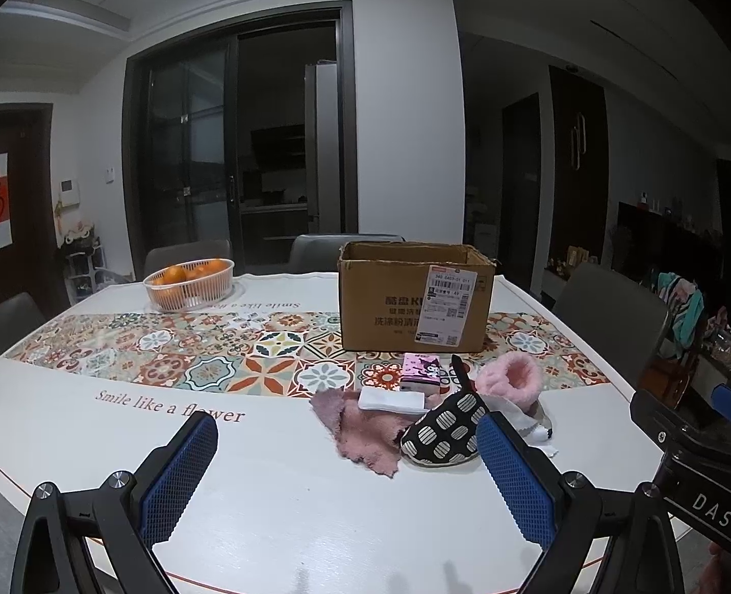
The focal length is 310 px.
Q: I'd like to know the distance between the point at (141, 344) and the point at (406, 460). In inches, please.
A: 21.2 inches
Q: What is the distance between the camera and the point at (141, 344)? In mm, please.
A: 500 millimetres
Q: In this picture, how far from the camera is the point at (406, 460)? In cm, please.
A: 28.5 centimetres
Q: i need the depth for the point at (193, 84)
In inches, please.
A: 56.4 inches
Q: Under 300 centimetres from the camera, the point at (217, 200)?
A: Yes
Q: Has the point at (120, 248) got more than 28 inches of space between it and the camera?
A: Yes
